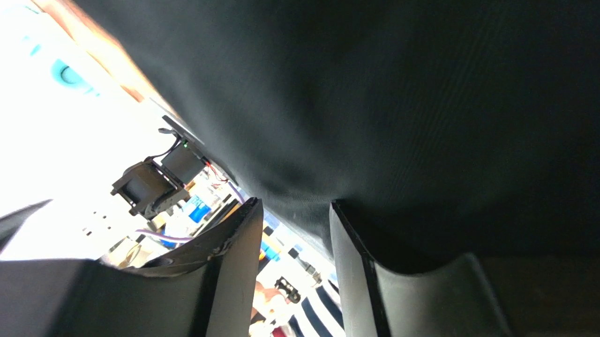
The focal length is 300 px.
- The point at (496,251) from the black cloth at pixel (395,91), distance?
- 59 mm
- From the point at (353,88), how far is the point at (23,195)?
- 840 mm
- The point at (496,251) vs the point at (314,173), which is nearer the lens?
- the point at (496,251)
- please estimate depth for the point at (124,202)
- 477 mm
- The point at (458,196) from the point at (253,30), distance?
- 84 mm
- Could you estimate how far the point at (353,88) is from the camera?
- 90 mm
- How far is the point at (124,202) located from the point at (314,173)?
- 444 mm
